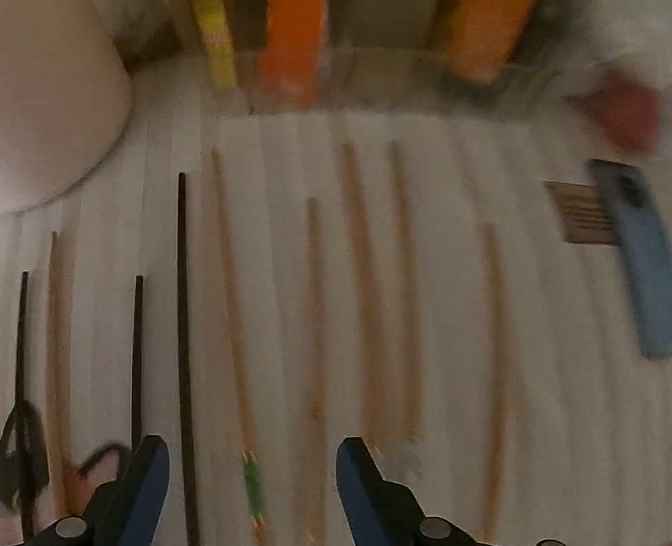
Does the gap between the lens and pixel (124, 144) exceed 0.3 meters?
No.
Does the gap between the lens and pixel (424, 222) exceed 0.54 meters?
No.
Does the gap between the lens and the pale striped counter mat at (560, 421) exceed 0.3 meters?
No.
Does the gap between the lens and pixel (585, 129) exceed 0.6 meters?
No.
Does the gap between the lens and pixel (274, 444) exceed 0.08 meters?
Yes.
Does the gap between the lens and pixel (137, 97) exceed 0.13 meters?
Yes.
